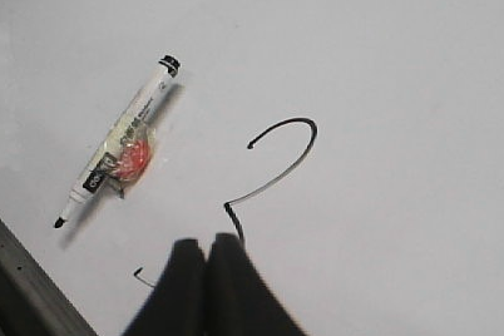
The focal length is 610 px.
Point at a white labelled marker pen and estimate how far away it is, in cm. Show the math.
Location: (151, 94)
Opposite edges: (57, 227), (174, 59)
Span in pixels = sqrt((174 - 57)**2 + (227 - 59)**2) = 205 px
True span ~ 13.6 cm
Depth = focal length * true span / span in pixels = 610 * 13.6 / 205 = 40.5 cm
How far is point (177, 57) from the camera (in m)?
0.466
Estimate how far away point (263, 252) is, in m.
0.323
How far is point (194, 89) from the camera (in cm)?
43.2
